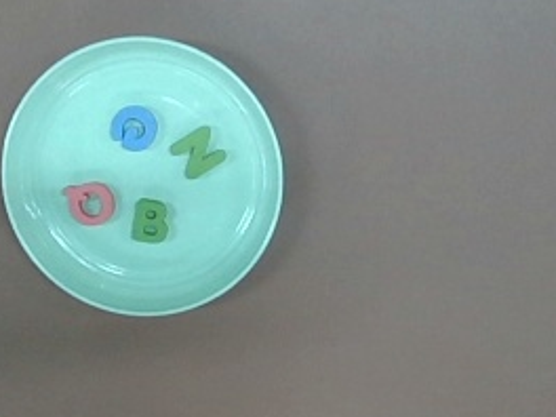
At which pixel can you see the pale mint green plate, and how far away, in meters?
[66, 133], 0.589 meters

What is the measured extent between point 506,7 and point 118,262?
1.093ft

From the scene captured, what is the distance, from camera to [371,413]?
639 millimetres

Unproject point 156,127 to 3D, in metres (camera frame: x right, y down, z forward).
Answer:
(-0.087, -0.057, 0.591)

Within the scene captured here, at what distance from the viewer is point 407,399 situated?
637mm

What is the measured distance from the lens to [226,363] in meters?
0.63

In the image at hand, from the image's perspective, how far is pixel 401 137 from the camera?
1.968ft

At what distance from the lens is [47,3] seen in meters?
0.58

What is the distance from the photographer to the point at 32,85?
1.927 feet

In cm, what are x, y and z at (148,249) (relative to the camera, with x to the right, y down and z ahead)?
(-9.7, 3.1, 60.7)

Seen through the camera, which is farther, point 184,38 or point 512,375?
point 512,375

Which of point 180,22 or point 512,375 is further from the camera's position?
point 512,375

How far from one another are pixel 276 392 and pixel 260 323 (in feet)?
0.19

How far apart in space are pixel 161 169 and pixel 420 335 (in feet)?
0.77

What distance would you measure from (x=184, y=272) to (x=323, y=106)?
0.16 metres

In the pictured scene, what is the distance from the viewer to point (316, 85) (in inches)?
23.30

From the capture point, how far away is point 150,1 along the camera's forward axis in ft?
1.90
